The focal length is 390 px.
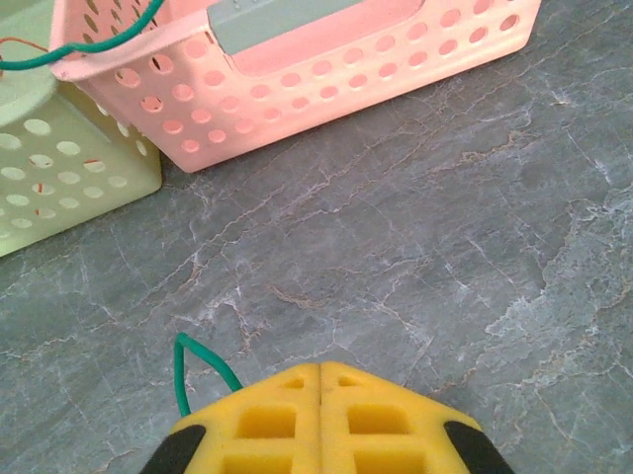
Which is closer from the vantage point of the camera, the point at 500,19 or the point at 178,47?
the point at 178,47

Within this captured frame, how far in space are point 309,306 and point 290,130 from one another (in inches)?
3.60

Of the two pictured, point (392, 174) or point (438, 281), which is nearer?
point (438, 281)

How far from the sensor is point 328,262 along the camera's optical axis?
176mm

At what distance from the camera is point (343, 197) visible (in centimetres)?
18.8

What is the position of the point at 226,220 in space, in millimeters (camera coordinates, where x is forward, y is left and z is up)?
(201, 49, 7)

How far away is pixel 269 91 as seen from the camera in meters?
0.172

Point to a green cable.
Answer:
(181, 371)

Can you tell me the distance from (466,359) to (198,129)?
15.4 cm

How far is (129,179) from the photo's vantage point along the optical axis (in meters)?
0.202

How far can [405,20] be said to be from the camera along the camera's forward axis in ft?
0.513

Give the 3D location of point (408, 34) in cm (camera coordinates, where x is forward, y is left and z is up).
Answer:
(16.4, -3.8, 8.5)

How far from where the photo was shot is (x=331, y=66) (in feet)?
0.553

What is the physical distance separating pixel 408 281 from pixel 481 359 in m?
0.040

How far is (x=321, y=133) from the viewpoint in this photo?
20.8 centimetres

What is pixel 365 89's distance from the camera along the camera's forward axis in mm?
188

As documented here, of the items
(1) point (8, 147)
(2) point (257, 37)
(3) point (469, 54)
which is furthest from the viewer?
(3) point (469, 54)

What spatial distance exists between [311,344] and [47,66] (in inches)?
5.84
